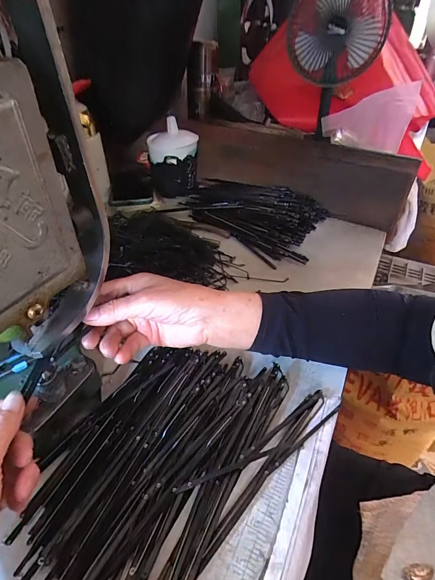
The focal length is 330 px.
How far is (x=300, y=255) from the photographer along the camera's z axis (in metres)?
0.494

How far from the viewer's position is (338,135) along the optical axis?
539 mm

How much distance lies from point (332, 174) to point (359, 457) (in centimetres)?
44.6

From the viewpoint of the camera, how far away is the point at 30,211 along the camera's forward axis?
17.0 cm

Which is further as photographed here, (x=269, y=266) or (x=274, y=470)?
(x=269, y=266)

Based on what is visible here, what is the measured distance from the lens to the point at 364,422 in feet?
2.143

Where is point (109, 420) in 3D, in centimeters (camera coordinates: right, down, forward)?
(-9.3, 11.3, 28.3)

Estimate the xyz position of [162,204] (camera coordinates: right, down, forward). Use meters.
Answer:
(-0.099, -0.153, 0.587)

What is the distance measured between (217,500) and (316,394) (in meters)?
0.131

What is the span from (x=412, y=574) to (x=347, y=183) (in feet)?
1.709

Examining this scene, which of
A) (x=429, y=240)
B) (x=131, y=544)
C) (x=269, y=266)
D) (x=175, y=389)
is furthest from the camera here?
(x=429, y=240)

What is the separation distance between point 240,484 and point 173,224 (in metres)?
0.383

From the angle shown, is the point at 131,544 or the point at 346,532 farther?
the point at 346,532

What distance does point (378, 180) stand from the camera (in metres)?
0.545

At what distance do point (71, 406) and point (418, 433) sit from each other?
65.9 cm

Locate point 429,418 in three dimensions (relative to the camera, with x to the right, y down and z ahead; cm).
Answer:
(40.1, 24.3, 61.8)

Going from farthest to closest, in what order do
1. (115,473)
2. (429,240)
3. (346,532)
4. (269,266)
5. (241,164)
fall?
(429,240) → (241,164) → (269,266) → (346,532) → (115,473)

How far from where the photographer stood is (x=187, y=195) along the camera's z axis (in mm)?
627

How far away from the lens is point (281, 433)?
0.286 m

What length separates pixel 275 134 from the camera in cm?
56.2

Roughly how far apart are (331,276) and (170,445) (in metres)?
0.310

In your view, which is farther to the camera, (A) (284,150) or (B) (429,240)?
(B) (429,240)

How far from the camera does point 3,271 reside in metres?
0.167
